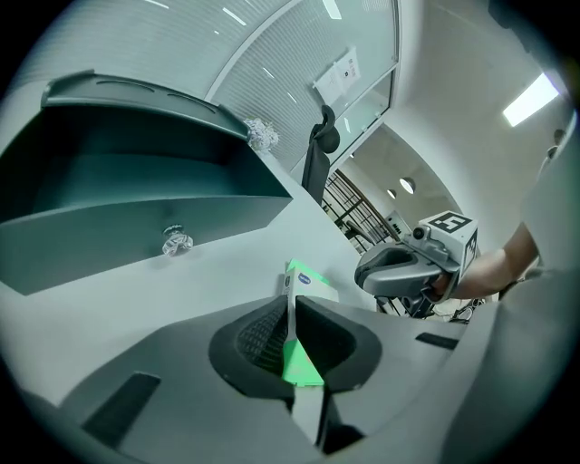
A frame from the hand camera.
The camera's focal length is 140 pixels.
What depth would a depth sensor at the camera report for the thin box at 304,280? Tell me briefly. Depth: 136 millimeters.
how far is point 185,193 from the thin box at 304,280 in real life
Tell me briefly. About 156 millimeters apart.
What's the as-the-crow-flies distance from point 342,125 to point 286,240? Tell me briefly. Close to 1835 millimeters.
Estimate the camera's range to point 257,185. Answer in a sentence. That's 177 millimeters.
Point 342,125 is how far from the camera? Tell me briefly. 1338 millimeters or so.
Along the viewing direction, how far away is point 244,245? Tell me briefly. Approximately 141 millimeters.
